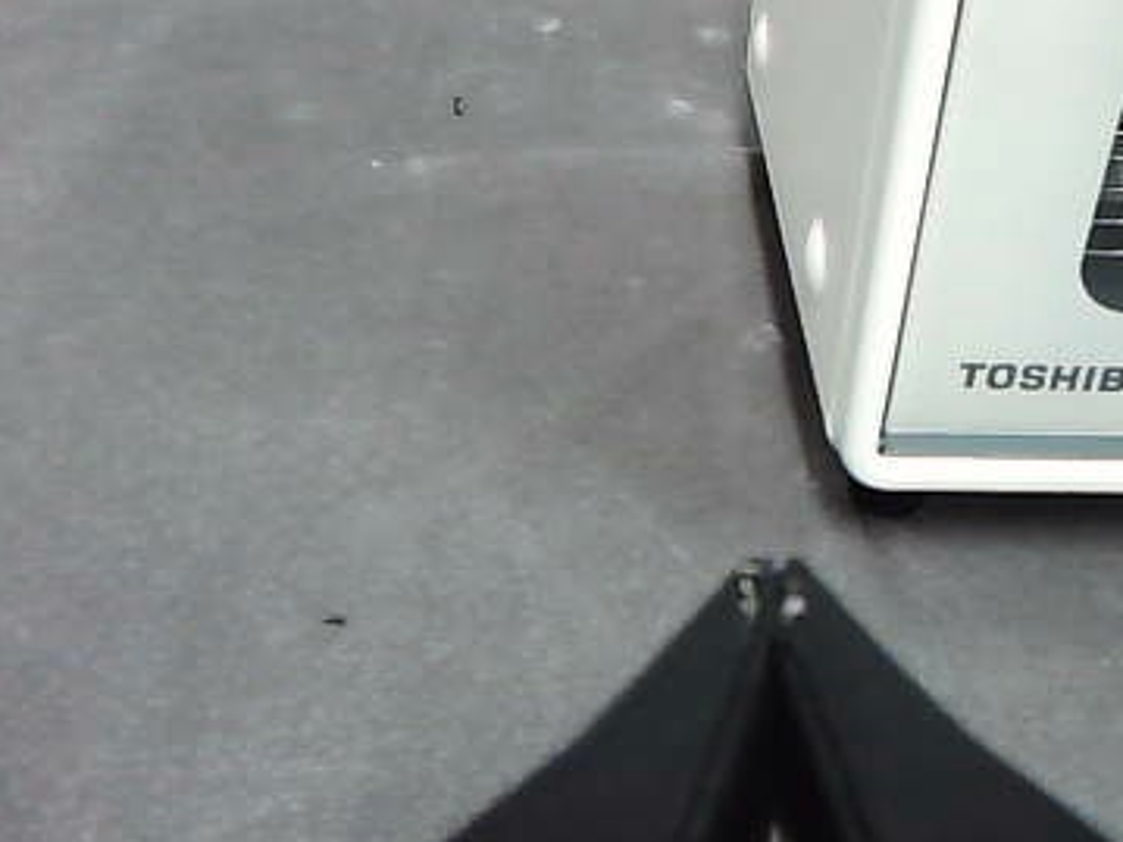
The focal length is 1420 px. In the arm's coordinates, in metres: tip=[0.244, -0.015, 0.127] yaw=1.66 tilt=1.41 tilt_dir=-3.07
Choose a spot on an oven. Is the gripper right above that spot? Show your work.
Oven: pixel (983, 133)
Where the gripper would land: below the picture
Gap right in the picture: about 0.038 m
Gap up in the picture: about 0.142 m
Picture right, in the arm's axes = (cos(yaw), sin(yaw)) = (cos(1.66), sin(1.66)) = (-0.089, 0.996)
Picture up, in the arm's axes = (-sin(yaw), cos(yaw)) = (-0.996, -0.089)
Move = gap right * picture right + gap up * picture up = 0.038 * (-0.089, 0.996) + 0.142 * (-0.996, -0.089) = (-0.145, 0.025) m
Target = tip + move = (0.244, -0.015) + (-0.145, 0.025) = (0.099, 0.010) m
Distance to move = sqrt((-0.145)^2 + 0.025^2) = 0.147 m
Lined up (within 0.02 m)? 0.147 >= 0.02, so no
